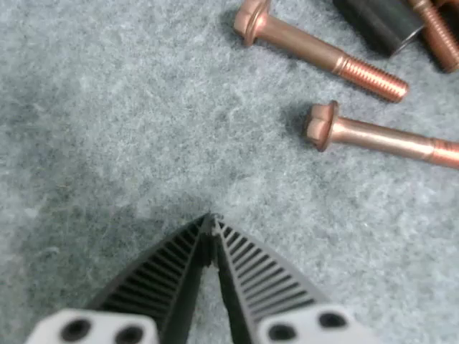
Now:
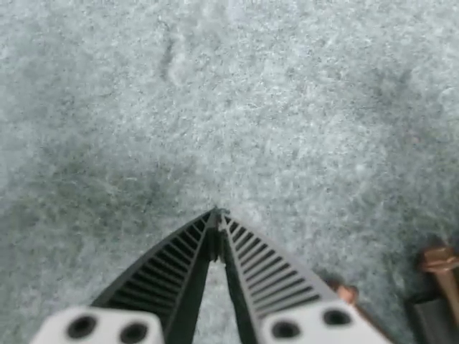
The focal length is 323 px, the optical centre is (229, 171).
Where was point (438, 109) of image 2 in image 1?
out of view
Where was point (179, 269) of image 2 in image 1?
on the gripper
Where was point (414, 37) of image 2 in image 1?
out of view
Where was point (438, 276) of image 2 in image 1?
out of view
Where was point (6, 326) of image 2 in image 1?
out of view
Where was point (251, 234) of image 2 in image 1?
on the gripper
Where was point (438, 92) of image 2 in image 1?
out of view
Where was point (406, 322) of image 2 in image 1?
[340, 21]
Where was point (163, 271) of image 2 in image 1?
on the gripper
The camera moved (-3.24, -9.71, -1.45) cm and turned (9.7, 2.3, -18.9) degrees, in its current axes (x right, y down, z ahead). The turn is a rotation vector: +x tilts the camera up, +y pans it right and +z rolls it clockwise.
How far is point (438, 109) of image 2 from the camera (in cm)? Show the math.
Same point in image 1: out of view, so can't triangulate
Depth by eye ≈ 19.6 cm
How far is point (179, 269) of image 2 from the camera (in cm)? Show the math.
Same point in image 1: it moves with the camera, so can't triangulate
Depth by eye ≈ 10.2 cm
